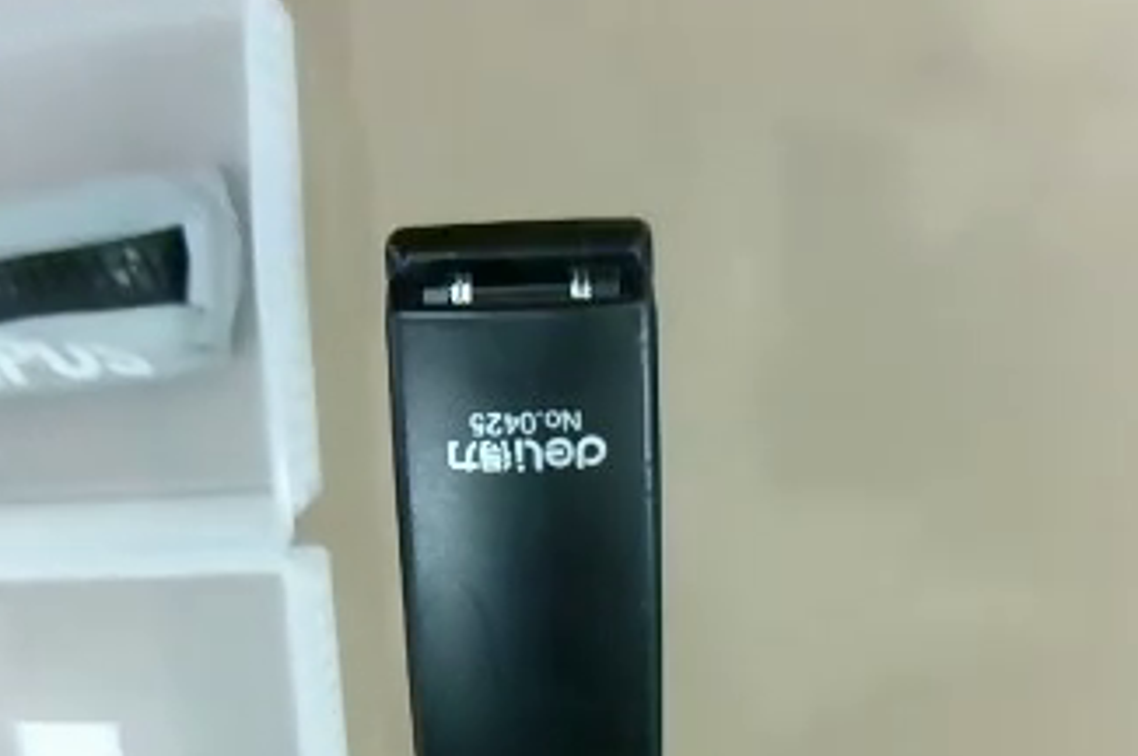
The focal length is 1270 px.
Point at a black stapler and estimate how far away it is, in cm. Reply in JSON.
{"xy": [519, 656], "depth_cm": 12.1}
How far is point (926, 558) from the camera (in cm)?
47.4
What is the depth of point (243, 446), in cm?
49.9
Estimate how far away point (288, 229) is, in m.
0.42
